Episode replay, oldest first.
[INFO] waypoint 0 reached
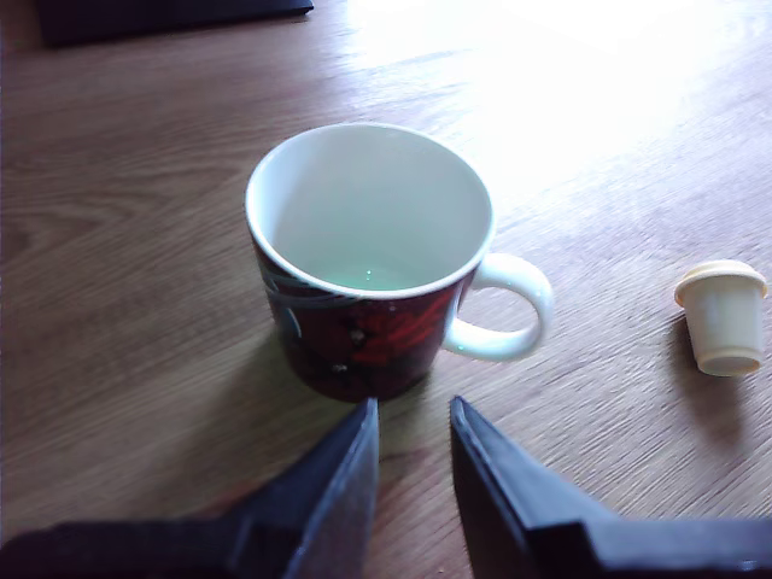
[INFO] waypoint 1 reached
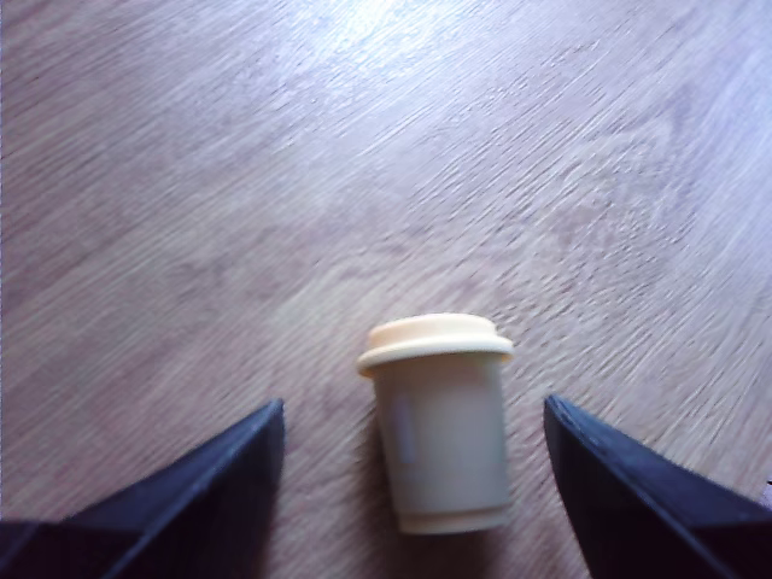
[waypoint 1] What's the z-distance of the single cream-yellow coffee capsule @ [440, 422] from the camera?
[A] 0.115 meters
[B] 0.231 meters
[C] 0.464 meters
A
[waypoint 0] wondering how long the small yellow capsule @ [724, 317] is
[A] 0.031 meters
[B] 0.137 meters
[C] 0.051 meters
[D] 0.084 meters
C
